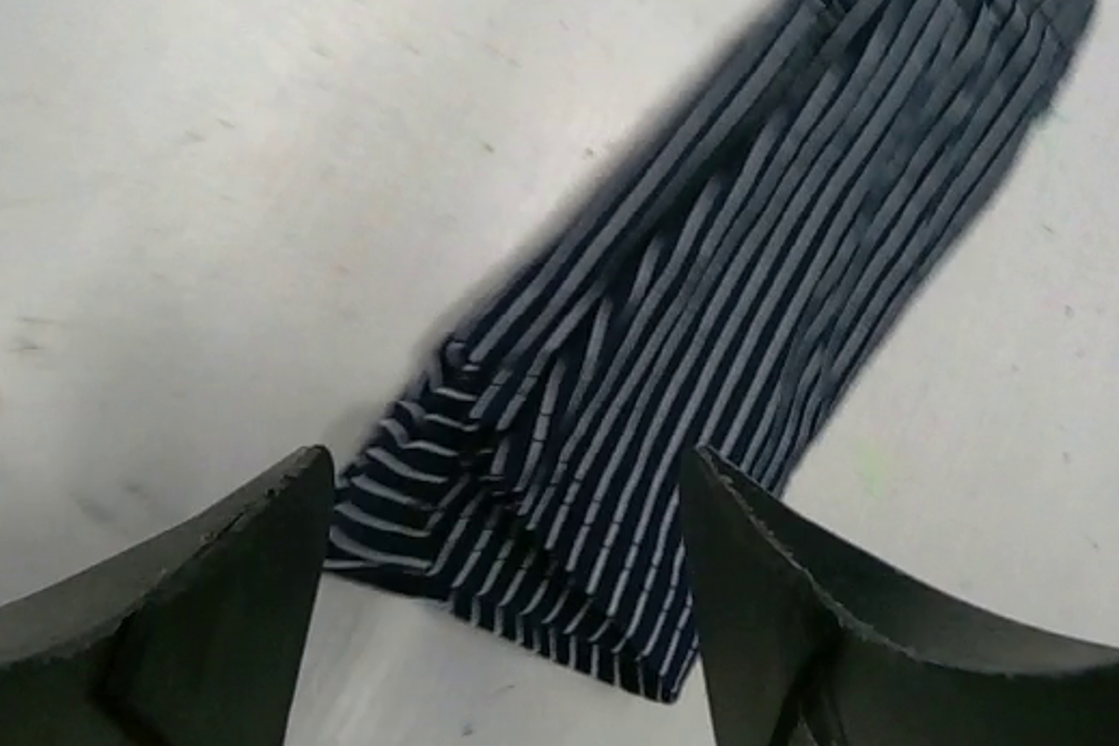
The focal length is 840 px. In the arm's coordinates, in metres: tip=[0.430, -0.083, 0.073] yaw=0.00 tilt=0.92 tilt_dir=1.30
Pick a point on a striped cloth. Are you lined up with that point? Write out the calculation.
Striped cloth: pixel (725, 283)
Going straight down, the gripper lands at: (434, 429)
Offset right in the picture: about 0.082 m
Offset up in the picture: about 0.038 m
Picture right, in the arm's axes = (cos(yaw), sin(yaw)) = (cos(0.00), sin(0.00)) = (1.000, 0.000)
Picture up, in the arm's axes = (-sin(yaw), cos(yaw)) = (0.000, 1.000)
Move = offset right * picture right + offset up * picture up = 0.082 * (1.000, 0.000) + 0.038 * (0.000, 1.000) = (0.082, 0.038) m
Target = tip + move = (0.430, -0.083) + (0.082, 0.038) = (0.512, -0.045) m
Length of the move = sqrt(0.082^2 + 0.038^2) = 0.090 m
Lined up (within 0.02 m)? 0.090 >= 0.02, so no
